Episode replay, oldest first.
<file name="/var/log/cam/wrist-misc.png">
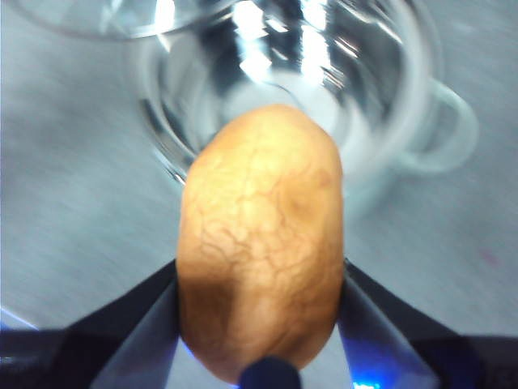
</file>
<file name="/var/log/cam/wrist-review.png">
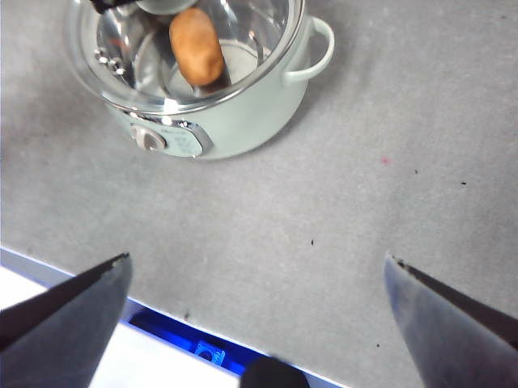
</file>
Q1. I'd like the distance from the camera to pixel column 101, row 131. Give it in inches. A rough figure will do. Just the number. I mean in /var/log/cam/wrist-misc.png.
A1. 17

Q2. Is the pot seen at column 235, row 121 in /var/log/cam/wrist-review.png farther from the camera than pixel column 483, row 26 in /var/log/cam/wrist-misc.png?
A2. no

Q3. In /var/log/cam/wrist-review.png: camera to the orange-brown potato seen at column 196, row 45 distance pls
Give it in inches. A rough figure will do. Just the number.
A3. 15

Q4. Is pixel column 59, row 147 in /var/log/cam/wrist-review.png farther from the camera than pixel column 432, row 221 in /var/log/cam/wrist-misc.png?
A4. yes

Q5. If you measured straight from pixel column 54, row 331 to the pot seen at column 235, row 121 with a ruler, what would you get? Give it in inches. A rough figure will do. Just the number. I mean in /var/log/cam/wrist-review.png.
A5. 12

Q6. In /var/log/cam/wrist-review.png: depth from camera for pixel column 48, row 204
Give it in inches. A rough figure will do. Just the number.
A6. 19

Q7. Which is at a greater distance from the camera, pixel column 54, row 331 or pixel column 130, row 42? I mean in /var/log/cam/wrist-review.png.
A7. pixel column 130, row 42

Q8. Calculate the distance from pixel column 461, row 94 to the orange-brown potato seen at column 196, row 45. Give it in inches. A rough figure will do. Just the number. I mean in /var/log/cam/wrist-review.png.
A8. 13

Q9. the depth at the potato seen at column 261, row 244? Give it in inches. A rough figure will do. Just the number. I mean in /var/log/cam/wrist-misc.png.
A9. 4

